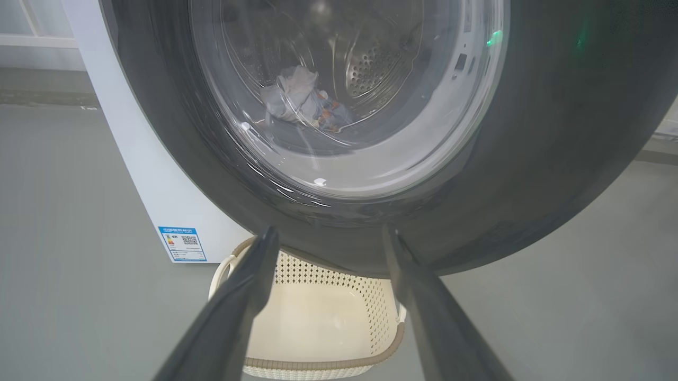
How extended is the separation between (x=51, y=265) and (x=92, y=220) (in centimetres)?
13.0

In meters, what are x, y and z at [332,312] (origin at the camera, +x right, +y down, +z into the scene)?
(-0.014, 0.255, 0.517)

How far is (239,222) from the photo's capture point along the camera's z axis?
1.205 ft

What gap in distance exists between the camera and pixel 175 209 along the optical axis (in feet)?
1.420

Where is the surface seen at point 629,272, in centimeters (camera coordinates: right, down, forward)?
(79.8, 24.2, 67.6)

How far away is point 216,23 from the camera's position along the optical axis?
0.285 meters

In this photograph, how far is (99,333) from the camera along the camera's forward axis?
41.8cm

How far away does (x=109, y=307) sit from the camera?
45.3 cm

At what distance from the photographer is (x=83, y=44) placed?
0.278m

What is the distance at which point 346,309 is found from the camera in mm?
523

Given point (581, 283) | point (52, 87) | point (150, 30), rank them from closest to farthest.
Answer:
point (150, 30)
point (581, 283)
point (52, 87)

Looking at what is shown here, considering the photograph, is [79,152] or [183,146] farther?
[79,152]

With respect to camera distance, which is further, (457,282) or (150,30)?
(457,282)

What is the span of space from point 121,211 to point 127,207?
0.017 metres

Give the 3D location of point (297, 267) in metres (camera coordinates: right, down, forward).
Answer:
(-0.085, 0.168, 0.527)

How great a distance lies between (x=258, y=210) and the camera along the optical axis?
36.8 centimetres

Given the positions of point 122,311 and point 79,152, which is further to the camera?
point 79,152

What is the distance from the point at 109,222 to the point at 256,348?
0.474 meters

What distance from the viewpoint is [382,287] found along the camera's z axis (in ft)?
1.552

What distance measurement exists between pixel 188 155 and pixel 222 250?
0.239m

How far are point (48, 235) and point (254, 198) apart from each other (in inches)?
21.97

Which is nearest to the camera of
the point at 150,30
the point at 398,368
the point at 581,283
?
the point at 150,30

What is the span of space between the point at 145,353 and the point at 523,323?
71.1 cm
